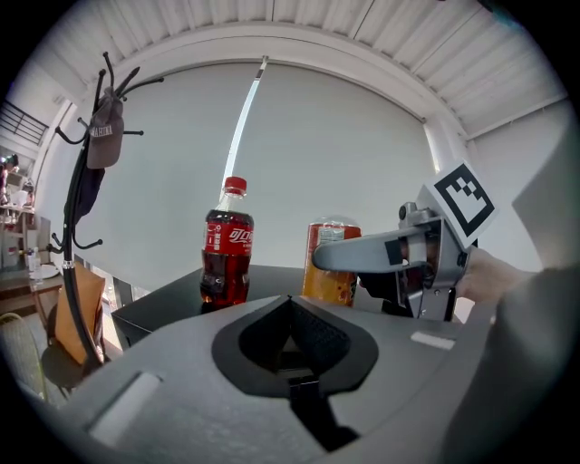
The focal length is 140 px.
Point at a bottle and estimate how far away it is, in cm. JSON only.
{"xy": [227, 254], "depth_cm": 13.7}
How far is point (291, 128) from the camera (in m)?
0.699
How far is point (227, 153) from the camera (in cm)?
64.1
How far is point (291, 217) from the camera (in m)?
0.677
